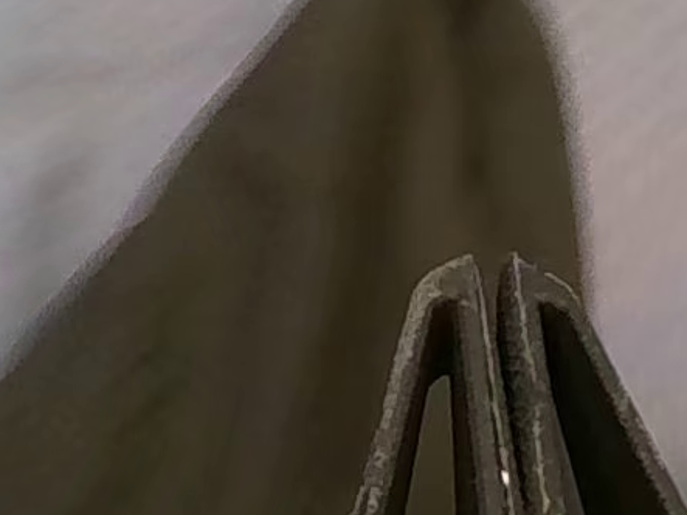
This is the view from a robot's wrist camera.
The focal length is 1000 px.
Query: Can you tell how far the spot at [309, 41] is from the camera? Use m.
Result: 0.239
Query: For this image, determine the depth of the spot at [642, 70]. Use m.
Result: 0.224
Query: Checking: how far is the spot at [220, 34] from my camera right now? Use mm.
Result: 240
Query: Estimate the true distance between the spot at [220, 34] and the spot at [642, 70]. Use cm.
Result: 9.7
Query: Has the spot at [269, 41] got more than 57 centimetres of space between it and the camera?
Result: no
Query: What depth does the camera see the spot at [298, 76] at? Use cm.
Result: 23.8
